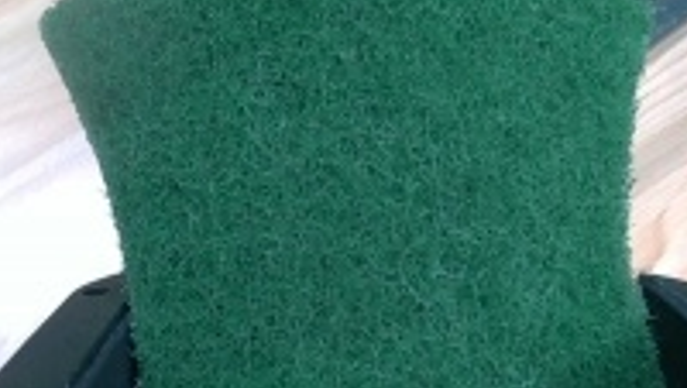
From where the picture was taken, the green scouring sponge located at 369,314 is about 2.8 in away.
The estimated depth of the point at 527,1 from the camera is 3.1 in.
The distance between the lens and the point at 39,53 is 11.0 in.
A string stretched from the green scouring sponge located at 369,314 to the point at 458,169 would measure 0.6 in.
The point at 269,375 lies at a distance from the point at 163,53 of about 1.3 in.
A string stretched from the point at 547,180 to the point at 527,1 would measure 0.7 in.
The distance of the point at 39,53 from the point at 609,355 is about 10.2 in.
From where the picture was taken, the point at 458,169 is about 2.9 in away.
